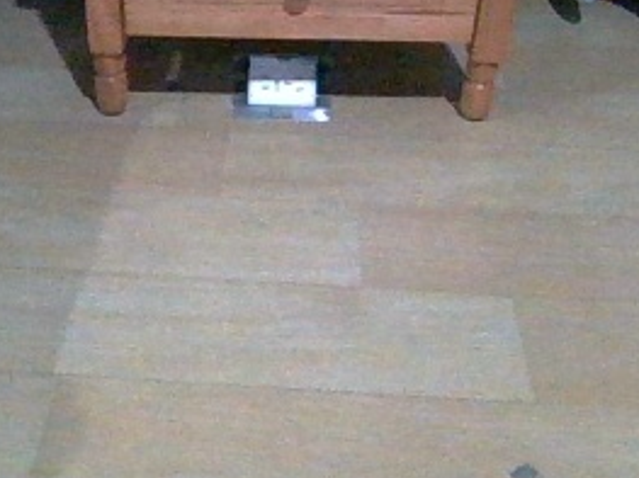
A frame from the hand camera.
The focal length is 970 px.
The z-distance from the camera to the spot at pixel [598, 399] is 80.2 centimeters.
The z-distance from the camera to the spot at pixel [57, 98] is 112.0 centimeters.
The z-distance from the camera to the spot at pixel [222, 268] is 90.6 centimeters.
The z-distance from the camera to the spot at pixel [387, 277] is 90.7 centimeters.
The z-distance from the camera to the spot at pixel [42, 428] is 74.3 centimeters.
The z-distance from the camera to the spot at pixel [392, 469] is 73.6 centimeters.
